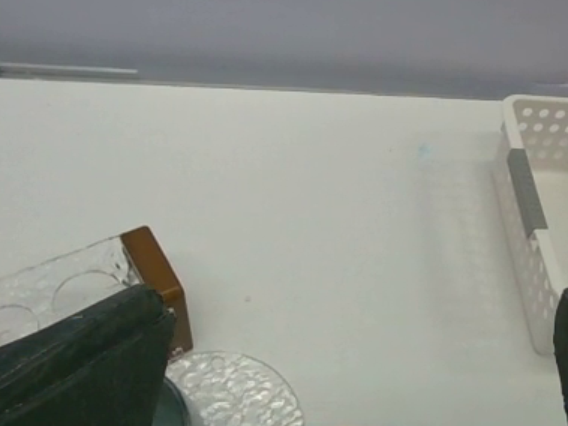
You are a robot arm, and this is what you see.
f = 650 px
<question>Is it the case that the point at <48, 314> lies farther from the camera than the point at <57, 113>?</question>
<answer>No.</answer>
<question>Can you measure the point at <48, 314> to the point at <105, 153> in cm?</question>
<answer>20.9</answer>
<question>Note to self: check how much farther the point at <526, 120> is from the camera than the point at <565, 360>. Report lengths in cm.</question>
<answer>40.8</answer>
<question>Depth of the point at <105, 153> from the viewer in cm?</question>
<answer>58.3</answer>
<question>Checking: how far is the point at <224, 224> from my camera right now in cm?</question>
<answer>53.7</answer>
